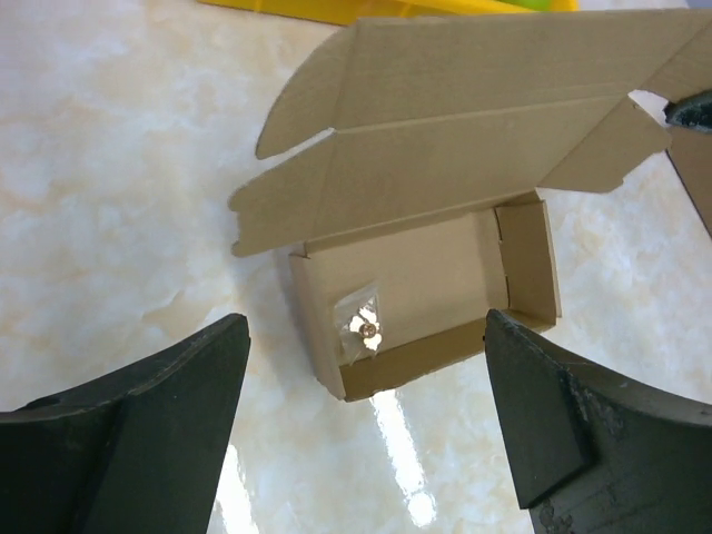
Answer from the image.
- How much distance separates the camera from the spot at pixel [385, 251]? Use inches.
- Roughly 12.8 inches.
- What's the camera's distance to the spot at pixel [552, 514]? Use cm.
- That's 9.4 centimeters.
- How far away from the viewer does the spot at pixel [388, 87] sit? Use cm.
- About 15.8 centimeters from the camera.
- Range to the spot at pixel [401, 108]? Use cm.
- It's about 17.2 centimeters away.
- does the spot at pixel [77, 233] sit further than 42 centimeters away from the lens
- No.
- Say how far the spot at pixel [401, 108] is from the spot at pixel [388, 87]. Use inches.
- Looks like 0.6 inches.
